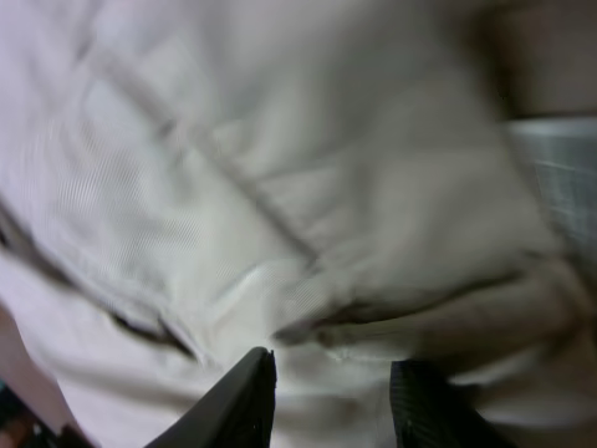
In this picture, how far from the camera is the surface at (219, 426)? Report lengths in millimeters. Close to 60 mm.
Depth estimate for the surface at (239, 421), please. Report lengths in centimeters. About 6.7 cm.
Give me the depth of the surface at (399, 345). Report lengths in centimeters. Estimated at 9.6 cm.
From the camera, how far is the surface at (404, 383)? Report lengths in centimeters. It's 8.0 cm away.
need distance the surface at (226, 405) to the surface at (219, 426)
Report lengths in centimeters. About 0.6 cm, straight-line.
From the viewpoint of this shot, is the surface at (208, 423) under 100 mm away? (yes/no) yes
